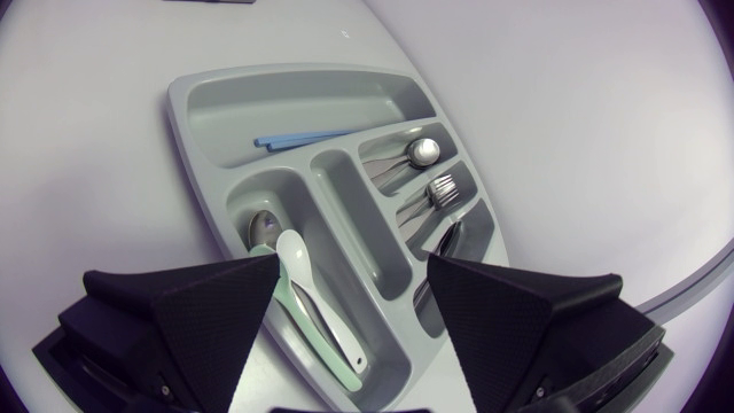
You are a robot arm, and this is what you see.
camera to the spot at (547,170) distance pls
51.1 cm
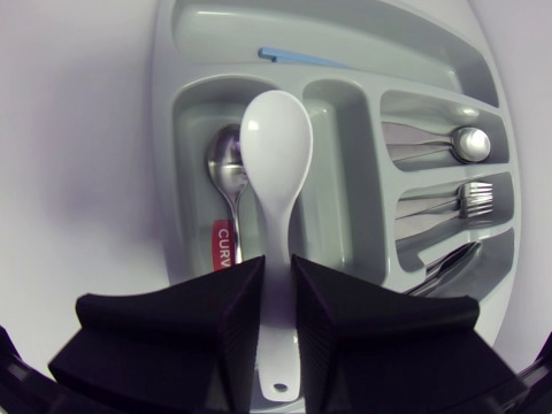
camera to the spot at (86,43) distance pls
11.6 cm
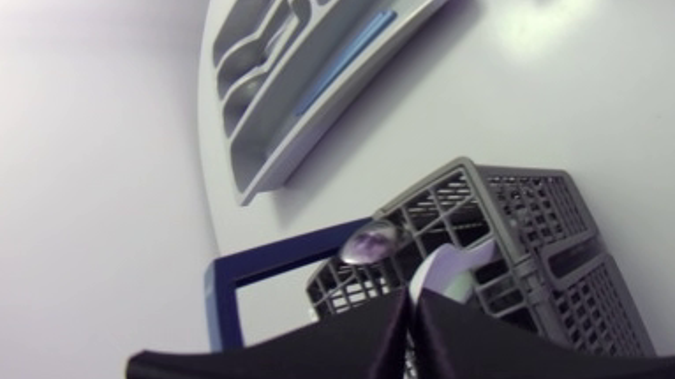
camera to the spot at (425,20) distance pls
32.1 cm
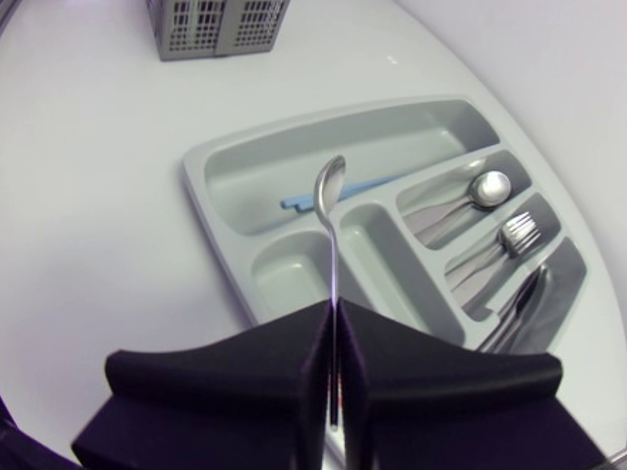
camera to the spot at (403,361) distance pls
5.0 cm
